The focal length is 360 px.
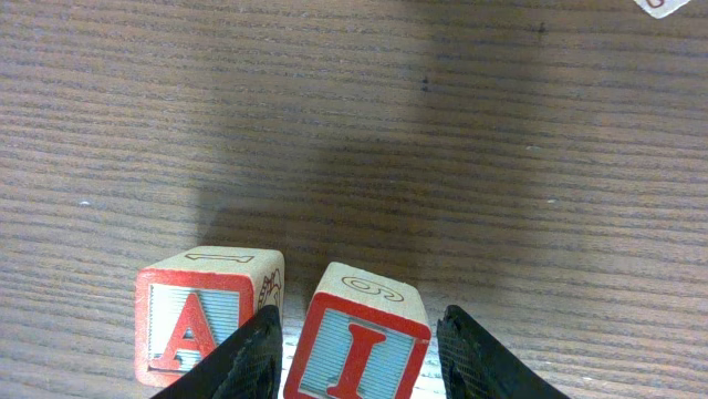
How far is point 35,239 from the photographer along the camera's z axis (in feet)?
0.394

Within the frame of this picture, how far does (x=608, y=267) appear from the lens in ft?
0.368

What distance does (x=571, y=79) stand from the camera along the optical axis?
0.109m

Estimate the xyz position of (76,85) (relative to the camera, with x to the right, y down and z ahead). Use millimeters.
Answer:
(-91, -37, 116)

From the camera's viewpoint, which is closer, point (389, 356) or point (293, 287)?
point (389, 356)

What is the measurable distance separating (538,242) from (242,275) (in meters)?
0.089

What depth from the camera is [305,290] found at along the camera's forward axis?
0.384 feet

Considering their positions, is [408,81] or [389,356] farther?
[408,81]

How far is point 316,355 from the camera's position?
3.43 inches

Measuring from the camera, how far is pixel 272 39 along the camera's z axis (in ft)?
0.368

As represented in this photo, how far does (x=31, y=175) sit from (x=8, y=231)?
21 millimetres

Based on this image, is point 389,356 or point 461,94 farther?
point 461,94

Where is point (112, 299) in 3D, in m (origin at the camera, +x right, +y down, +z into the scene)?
(-0.083, 0.034, 0.120)

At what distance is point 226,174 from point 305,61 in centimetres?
4.4

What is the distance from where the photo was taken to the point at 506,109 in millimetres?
110

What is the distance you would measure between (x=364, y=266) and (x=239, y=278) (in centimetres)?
4.2

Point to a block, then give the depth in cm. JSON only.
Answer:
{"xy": [198, 325], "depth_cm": 8.8}

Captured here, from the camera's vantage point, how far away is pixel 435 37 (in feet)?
0.361
